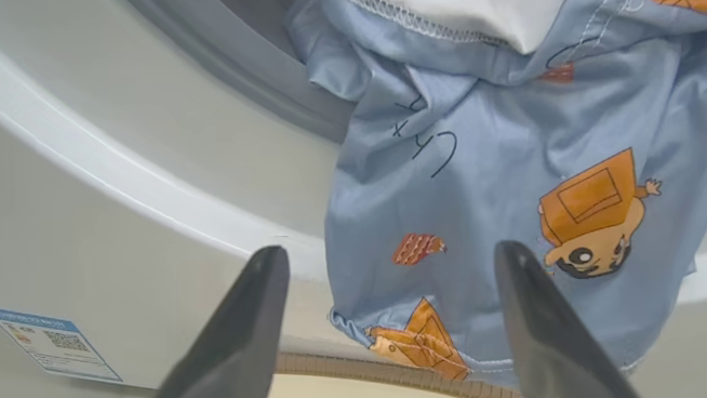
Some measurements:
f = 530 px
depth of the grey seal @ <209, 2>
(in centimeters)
18.5 cm.
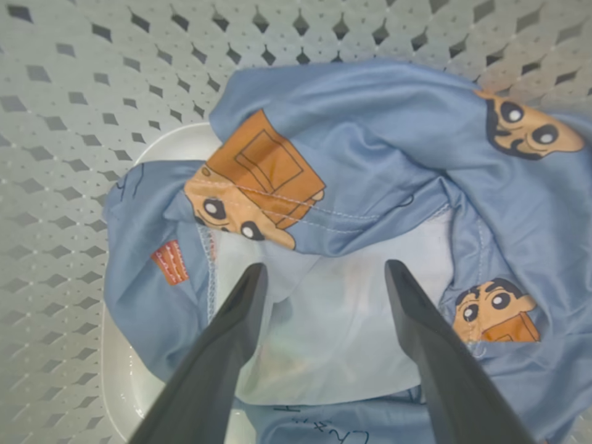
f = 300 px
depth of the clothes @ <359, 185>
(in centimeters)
10.0 cm.
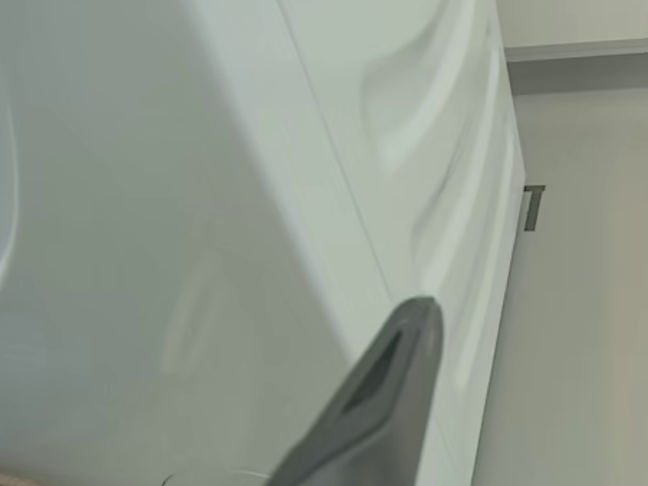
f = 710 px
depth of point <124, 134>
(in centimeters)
27.1 cm.
